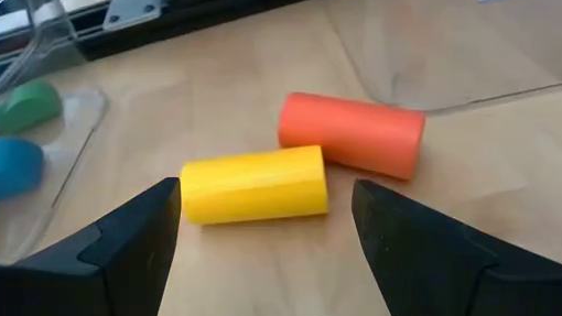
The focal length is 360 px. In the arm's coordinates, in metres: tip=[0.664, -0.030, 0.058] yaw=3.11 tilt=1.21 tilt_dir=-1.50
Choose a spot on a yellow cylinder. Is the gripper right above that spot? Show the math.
Yellow cylinder: pixel (256, 185)
Going straight down, the gripper lands at: (295, 275)
Error right in the image ≈ -0.010 m
Error up in the image ≈ 0.028 m
Image right, in the arm's axes = (cos(yaw), sin(yaw)) = (cos(3.11), sin(3.11)) = (-1.000, 0.032)
Image up, in the arm's axes = (-sin(yaw), cos(yaw)) = (-0.032, -1.000)
Move = error right × image right + error up × image up = -0.010 × (-1.000, 0.032) + 0.028 × (-0.032, -1.000) = (0.009, -0.028) m
Target = tip + move = (0.664, -0.030) + (0.009, -0.028) = (0.673, -0.058) m
Length of the move = √(0.009² + (-0.028)²) = 0.029 m
Lined up (within 0.02 m)? 0.029 ≥ 0.02, so no
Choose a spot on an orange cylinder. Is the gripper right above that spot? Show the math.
Orange cylinder: pixel (355, 133)
Going straight down, the gripper lands at: (295, 275)
Error right in the image ≈ 0.035 m
Error up in the image ≈ 0.046 m
Image right, in the arm's axes = (cos(yaw), sin(yaw)) = (cos(3.11), sin(3.11)) = (-1.000, 0.032)
Image up, in the arm's axes = (-sin(yaw), cos(yaw)) = (-0.032, -1.000)
Move = error right × image right + error up × image up = 0.035 × (-1.000, 0.032) + 0.046 × (-0.032, -1.000) = (-0.036, -0.045) m
Target = tip + move = (0.664, -0.030) + (-0.036, -0.045) = (0.628, -0.075) m
Length of the move = √((-0.036)² + (-0.045)²) = 0.058 m
Lined up (within 0.02 m)? 0.058 ≥ 0.02, so no
